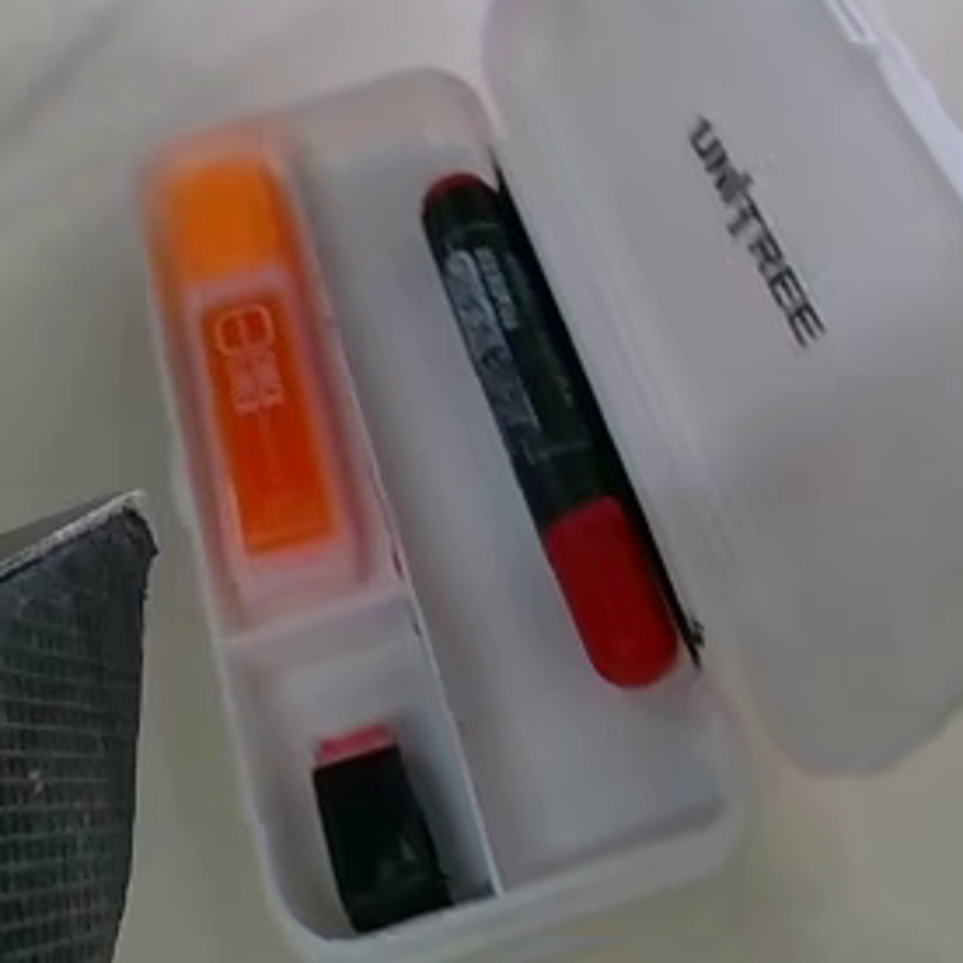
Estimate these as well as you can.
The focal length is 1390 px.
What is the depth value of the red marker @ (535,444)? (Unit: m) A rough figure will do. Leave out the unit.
0.27
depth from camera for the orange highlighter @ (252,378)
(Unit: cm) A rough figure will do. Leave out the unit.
28
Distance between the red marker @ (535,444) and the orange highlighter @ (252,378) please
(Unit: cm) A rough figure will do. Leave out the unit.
6
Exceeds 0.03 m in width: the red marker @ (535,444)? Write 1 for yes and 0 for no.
0
